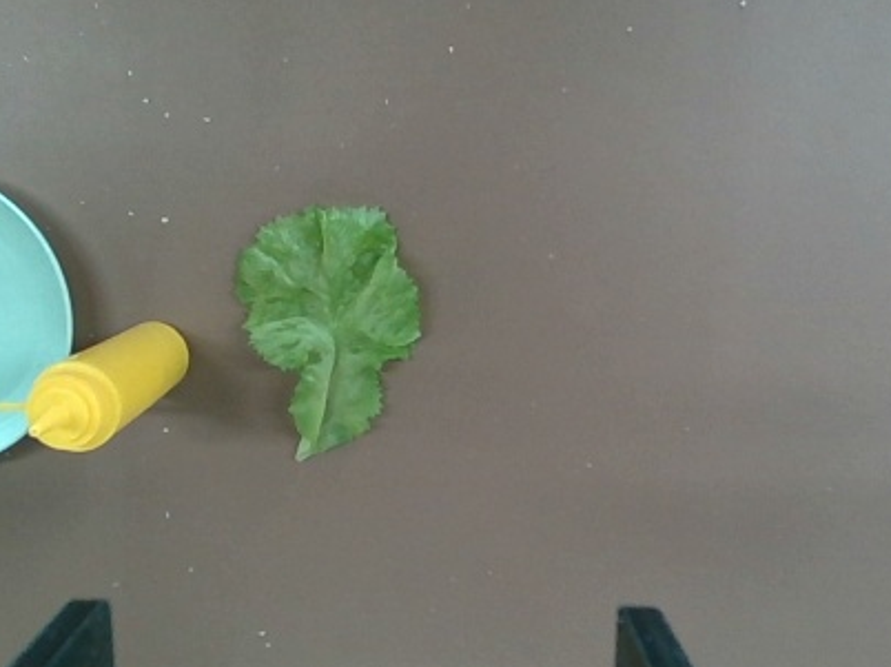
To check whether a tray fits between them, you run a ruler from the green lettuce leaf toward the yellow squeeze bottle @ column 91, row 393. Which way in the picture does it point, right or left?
Left
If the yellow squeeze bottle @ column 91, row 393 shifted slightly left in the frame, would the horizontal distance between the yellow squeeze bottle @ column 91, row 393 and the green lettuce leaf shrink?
No
